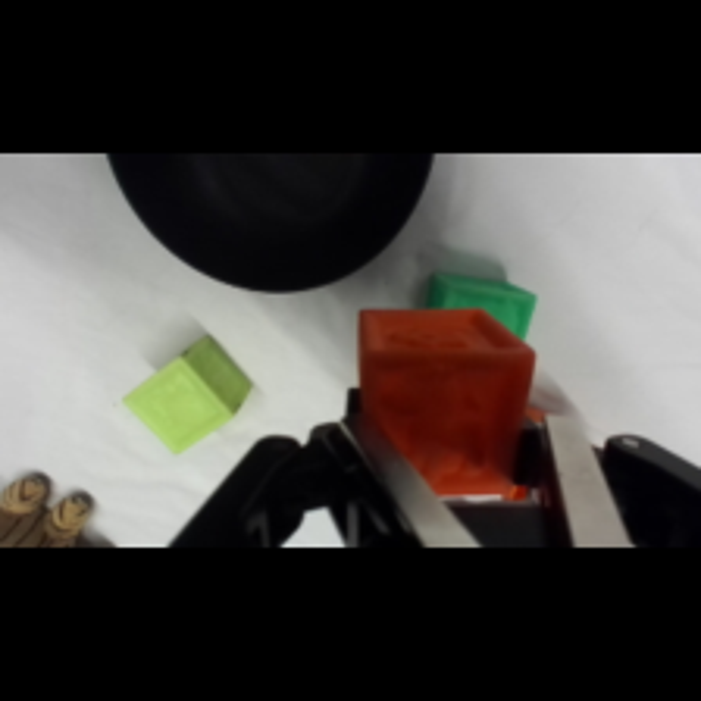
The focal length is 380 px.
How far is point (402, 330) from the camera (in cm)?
13.3
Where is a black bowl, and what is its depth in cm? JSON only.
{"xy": [270, 217], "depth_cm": 26.5}
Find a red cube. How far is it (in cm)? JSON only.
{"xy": [445, 392], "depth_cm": 11.7}
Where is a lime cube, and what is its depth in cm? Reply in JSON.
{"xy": [189, 392], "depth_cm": 25.6}
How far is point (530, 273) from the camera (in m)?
0.28
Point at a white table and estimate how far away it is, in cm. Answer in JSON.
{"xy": [64, 298], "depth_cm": 29.0}
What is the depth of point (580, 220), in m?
0.27
